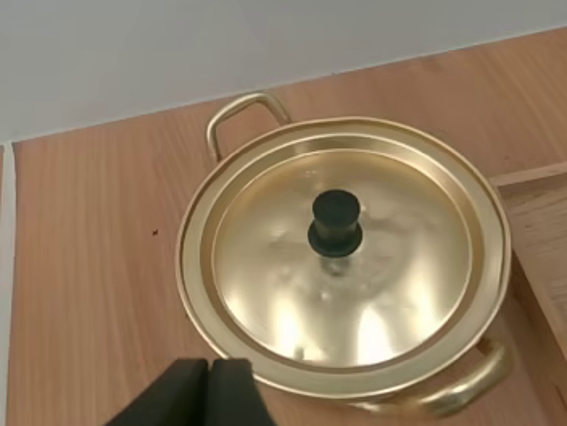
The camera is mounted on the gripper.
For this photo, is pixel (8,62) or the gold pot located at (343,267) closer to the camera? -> The gold pot located at (343,267)
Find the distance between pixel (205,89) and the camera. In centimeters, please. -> About 49 cm
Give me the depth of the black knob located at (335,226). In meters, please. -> About 0.30 m
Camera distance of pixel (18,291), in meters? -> About 0.41 m
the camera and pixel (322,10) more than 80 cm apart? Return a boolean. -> False
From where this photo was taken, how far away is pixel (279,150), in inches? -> About 14 in
